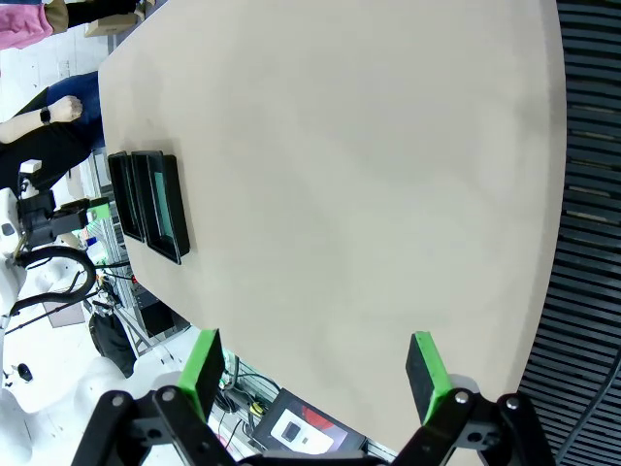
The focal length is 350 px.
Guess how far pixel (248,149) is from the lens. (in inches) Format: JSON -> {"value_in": 14.9}
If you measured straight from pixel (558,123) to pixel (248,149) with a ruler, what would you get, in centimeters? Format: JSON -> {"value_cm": 30.8}
